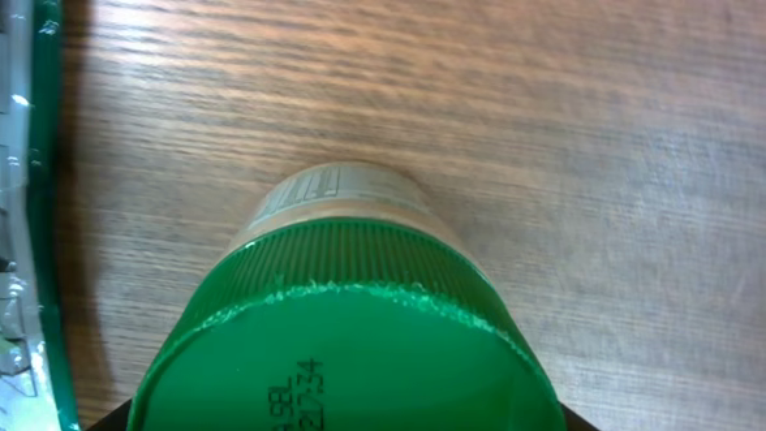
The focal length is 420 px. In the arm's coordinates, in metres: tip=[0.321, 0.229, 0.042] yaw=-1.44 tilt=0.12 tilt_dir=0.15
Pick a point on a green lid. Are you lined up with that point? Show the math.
Green lid: at (347, 360)
Going straight down, the gripper lands at: (346, 287)
Offset right in the picture: about 0.001 m
Offset up in the picture: about 0.027 m (measured parallel to the ground, though from here the point appears below the landing spot)
Picture right, in the arm's axes = (cos(yaw), sin(yaw)) = (cos(-1.44), sin(-1.44)) = (0.130, -0.991)
Picture up, in the arm's axes = (-sin(yaw), cos(yaw)) = (0.991, 0.130)
Move = offset right * picture right + offset up * picture up = 0.001 * (0.130, -0.991) + 0.027 * (0.991, 0.130) = (0.027, 0.003) m
New position = tip + move = (0.321, 0.229) + (0.027, 0.003) = (0.348, 0.232) m
Distance to move = sqrt(0.027^2 + 0.003^2) = 0.027 m
Lined up (within 0.02 m)? 0.027 >= 0.02, so no
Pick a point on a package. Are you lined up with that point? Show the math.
Package: at (3, 397)
Going straight down, the gripper lands at: (346, 287)
Offset right in the picture: about -0.121 m
Offset up in the picture: about -0.040 m
Picture right, in the arm's axes = (cos(yaw), sin(yaw)) = (cos(-1.44), sin(-1.44)) = (0.130, -0.991)
Picture up, in the arm's axes = (-sin(yaw), cos(yaw)) = (0.991, 0.130)
Move = offset right * picture right + offset up * picture up = -0.121 * (0.130, -0.991) + (-0.040) * (0.991, 0.130) = (-0.055, 0.115) m
New position = tip + move = (0.321, 0.229) + (-0.055, 0.115) = (0.266, 0.344) m
Distance to move = sqrt((-0.055)^2 + 0.115^2) = 0.127 m
Lined up (within 0.02 m)? 0.127 >= 0.02, so no
